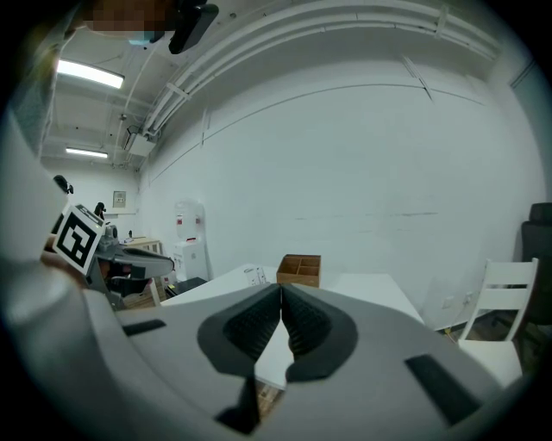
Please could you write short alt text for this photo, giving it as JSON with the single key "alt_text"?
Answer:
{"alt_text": "Fisheye view past a gripper's dark jaws towards a brown compartment box on a white table in a white-walled room"}
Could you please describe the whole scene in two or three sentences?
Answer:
This is a wide, fisheye view of a white-walled room, seen past the dark jaws of a gripper. A brown box with compartments sits on a white table in front of the wall, with a white chair to the right. On the left are a black-and-white square marker, some dark equipment and ceiling lights overhead.
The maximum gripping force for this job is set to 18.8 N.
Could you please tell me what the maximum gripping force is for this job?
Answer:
The maximum gripping force for this job is 18.8 N.
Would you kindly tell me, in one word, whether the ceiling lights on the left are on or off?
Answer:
On
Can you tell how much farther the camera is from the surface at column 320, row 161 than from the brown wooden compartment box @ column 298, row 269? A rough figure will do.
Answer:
roughly 296 mm
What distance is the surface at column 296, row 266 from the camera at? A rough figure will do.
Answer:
roughly 646 mm
